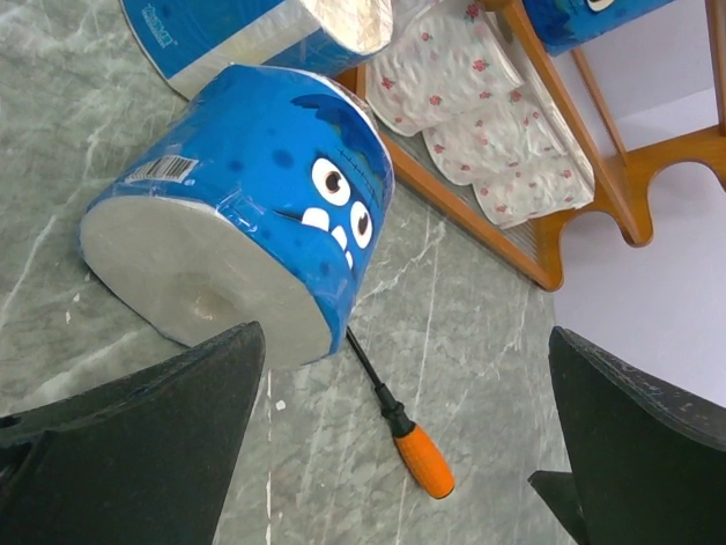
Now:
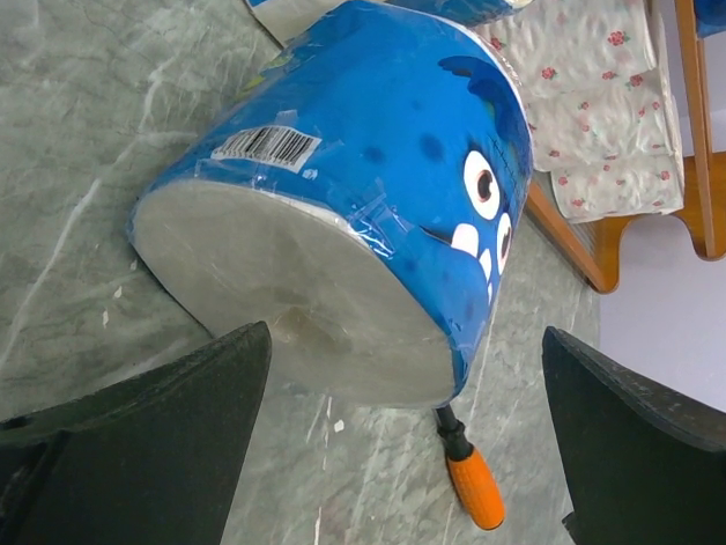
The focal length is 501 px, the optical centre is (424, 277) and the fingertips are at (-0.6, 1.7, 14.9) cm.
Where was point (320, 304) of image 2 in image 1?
[217, 276]
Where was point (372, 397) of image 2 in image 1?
[278, 353]
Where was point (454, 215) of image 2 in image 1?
[304, 202]
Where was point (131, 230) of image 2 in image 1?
[79, 246]
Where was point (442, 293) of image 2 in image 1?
[296, 254]
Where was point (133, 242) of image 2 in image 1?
[83, 256]
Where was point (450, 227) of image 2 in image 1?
[300, 210]
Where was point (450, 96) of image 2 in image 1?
[299, 123]
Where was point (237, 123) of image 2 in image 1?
[145, 159]
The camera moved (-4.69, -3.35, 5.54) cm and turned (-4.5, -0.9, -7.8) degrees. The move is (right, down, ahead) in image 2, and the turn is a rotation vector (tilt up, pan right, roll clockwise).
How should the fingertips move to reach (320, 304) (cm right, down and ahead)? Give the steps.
Match in image 1: (217, 276)
Lens distortion: small
Corrected for the turn = (217, 276) rotated by (4.5, 0.9, 7.8) degrees = (230, 209)
Parallax in y = 209 - 304 = -95 px
Pixels from centre = 209 - 277 = -68 px
Depth = (focal length * move down - pixels from centre * move ahead) / parallax = (501 * (-3.35) - (-68) * 5.54) / (-95) = (-1678.35 - (-376.72)) / (-95) = -1301.63 / (-95) = 13.7 cm
Right of the camera = (x - centre x) * depth / focal length = (320 - 424) * 13.7 / 501 = -2.8 cm
Down from the camera = (y - centre y) * depth / focal length = (304 - 277) * 13.7 / 501 = 0.7 cm
From the fingertips = (right, down, depth) - fingertips = (-2.8, 0.7, 13.7) - (-0.6, 1.7, 14.9) = (-2.2, -1.0, -1.2) cm
Is that point where the fingertips would close? maybe
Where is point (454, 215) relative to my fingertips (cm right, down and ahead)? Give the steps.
Match in image 1: (304, 202)
Lens distortion: small
Corrected for the turn = (304, 202) rotated by (4.5, 0.9, 7.8) degrees = (325, 146)
Parallax in x = 325 - 454 = -129 px
Pixels from centre = 325 - 424 = -99 px
Depth = (focal length * move right - pixels from centre * move ahead) / parallax = (501 * (-4.69) - (-99) * 5.54) / (-129) = (-2349.69 - (-548.46)) / (-129) = -1801.23 / (-129) = 14.0 cm
Right of the camera = (x - centre x) * depth / focal length = (454 - 424) * 14.0 / 501 = 0.8 cm
Down from the camera = (y - centre y) * depth / focal length = (215 - 277) * 14.0 / 501 = -1.7 cm
From the fingertips = (right, down, depth) - fingertips = (0.8, -1.7, 14.0) - (-0.6, 1.7, 14.9) = (1.4, -3.4, -0.9) cm
Is that point where the fingertips would close? no
